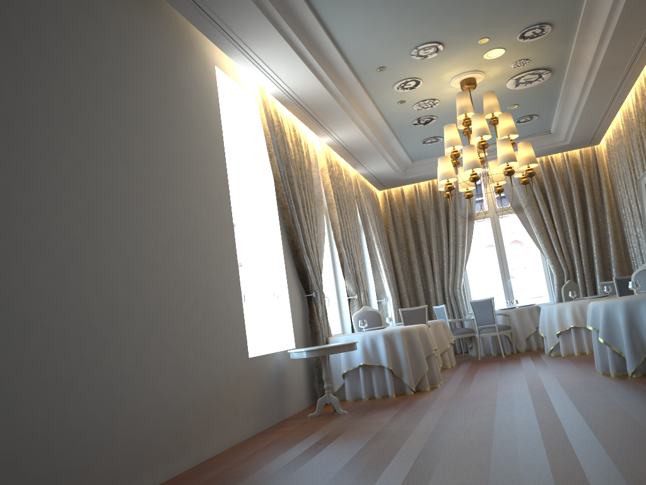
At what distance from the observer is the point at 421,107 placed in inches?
363

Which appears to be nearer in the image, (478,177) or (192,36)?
(192,36)

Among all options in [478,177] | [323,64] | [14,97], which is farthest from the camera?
[478,177]

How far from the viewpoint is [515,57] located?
7879mm

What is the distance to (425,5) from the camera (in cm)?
624

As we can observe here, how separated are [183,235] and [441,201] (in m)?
9.07

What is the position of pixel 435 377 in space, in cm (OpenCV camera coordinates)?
(149, 179, 740)

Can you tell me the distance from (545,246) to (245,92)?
7.95 metres

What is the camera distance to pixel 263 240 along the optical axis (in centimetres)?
745

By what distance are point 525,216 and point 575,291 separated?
250 cm

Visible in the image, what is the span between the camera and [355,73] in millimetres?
7669

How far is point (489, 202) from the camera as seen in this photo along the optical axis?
13.2m

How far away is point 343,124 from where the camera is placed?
881 cm

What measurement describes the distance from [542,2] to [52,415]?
21.3 feet

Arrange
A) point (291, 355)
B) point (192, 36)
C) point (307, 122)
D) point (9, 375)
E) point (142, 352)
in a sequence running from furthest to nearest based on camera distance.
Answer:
point (307, 122) > point (291, 355) > point (192, 36) > point (142, 352) > point (9, 375)

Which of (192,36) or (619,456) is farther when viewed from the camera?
(192,36)

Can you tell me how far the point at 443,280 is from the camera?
1289cm

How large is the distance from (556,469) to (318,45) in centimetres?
522

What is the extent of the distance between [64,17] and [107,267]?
6.00ft

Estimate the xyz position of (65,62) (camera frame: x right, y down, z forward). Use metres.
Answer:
(-1.82, -1.28, 3.96)

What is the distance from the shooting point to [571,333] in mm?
9028

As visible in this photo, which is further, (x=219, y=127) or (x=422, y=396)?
(x=422, y=396)

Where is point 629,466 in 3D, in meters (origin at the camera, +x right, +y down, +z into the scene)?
(1.65, 1.20, 3.01)
